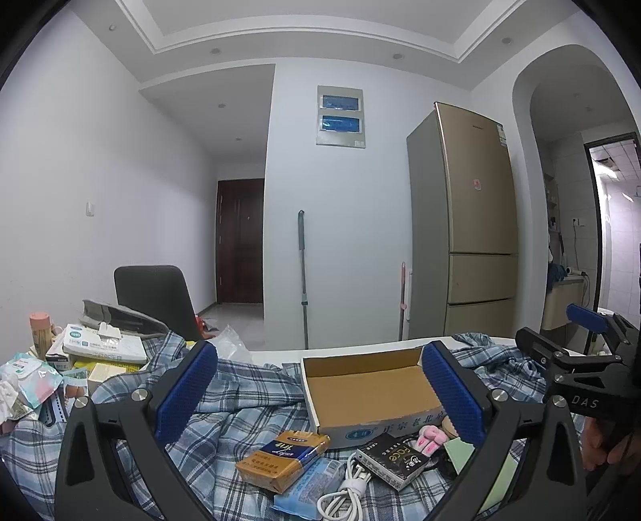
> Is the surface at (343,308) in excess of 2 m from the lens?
No.
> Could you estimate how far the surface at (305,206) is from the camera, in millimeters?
It's about 1485 mm away.
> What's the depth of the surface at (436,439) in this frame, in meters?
Looks like 0.203 m.
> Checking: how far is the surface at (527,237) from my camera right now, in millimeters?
Close to 1206 mm.
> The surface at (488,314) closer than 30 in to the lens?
No.
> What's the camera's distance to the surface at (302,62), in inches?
Maybe 54.6 in.
